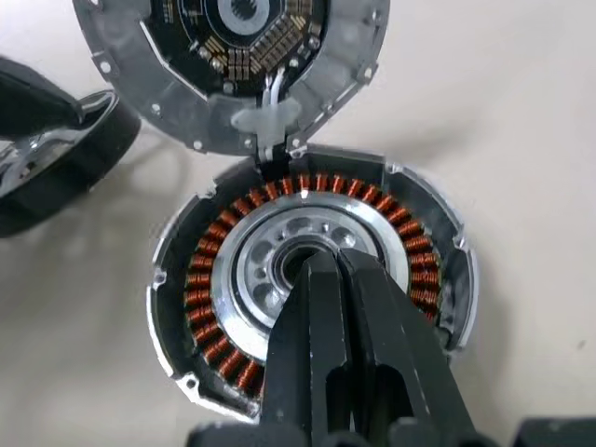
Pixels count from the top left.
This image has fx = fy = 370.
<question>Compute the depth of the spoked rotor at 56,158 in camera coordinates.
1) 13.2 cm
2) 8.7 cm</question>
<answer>1</answer>
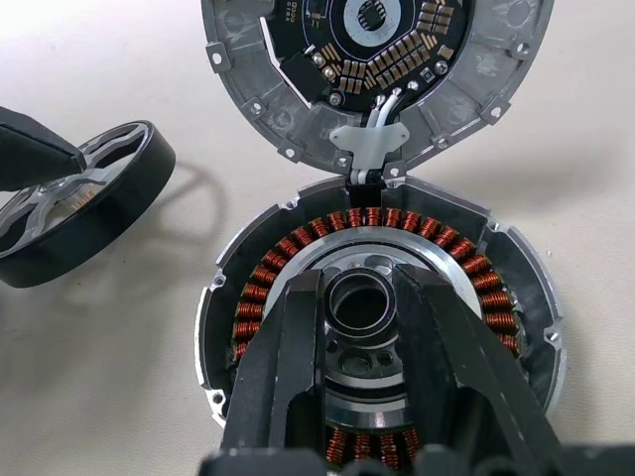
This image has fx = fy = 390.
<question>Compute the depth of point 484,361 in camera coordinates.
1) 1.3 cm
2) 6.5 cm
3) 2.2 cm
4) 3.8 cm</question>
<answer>2</answer>
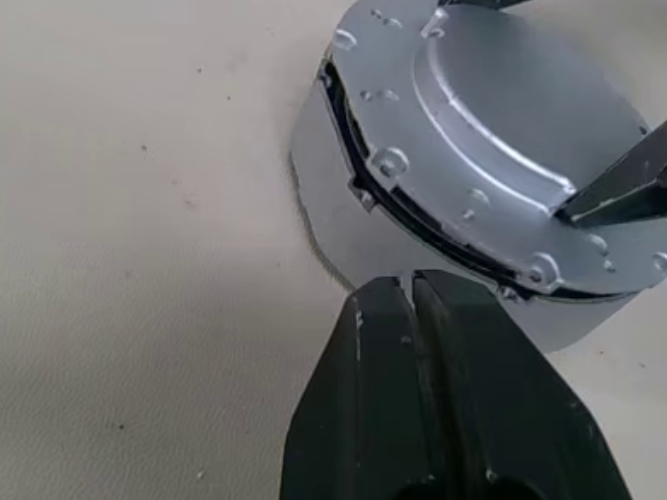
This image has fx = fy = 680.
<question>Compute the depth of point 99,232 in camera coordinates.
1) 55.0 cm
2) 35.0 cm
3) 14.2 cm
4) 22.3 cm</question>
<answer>3</answer>
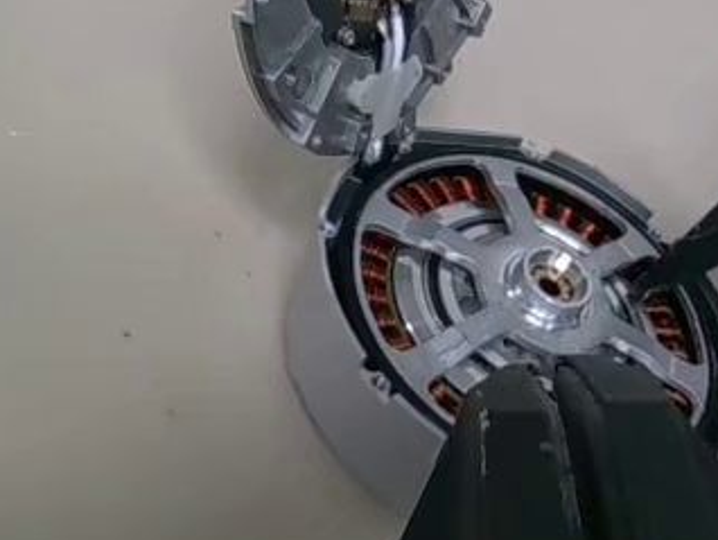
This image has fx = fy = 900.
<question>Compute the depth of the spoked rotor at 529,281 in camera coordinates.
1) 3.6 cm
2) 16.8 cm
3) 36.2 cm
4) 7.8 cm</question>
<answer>2</answer>
